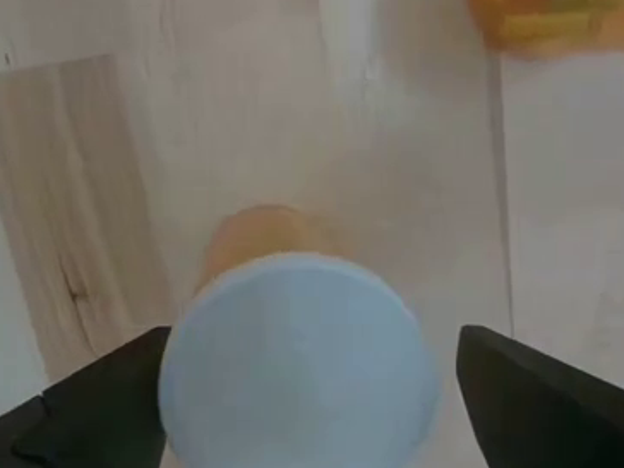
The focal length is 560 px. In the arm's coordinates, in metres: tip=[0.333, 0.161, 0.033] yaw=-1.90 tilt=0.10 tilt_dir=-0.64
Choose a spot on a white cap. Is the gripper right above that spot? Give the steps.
White cap: pixel (297, 381)
Spot straight below the gripper: (320, 346)
Offset right in the picture ≈ -0.007 m
Offset up in the picture ≈ 0.005 m (measured in the arm's xy plane; from this camera angle, the point appears below the landing spot)
Picture right, in the arm's axes = (cos(yaw), sin(yaw)) = (cos(-1.90), sin(-1.90)) = (-0.323, -0.946)
Picture up, in the arm's axes = (-sin(yaw), cos(yaw)) = (0.946, -0.323)
Move = offset right · picture right + offset up · picture up = -0.007 · (-0.323, -0.946) + 0.005 · (0.946, -0.323) = (0.007, 0.005) m
New position = tip + move = (0.333, 0.161) + (0.007, 0.005) = (0.340, 0.166) m
Distance to move = √(0.007² + 0.005²) = 0.009 m
Lined up (within 0.02 m)? 0.009 < 0.02, so yes
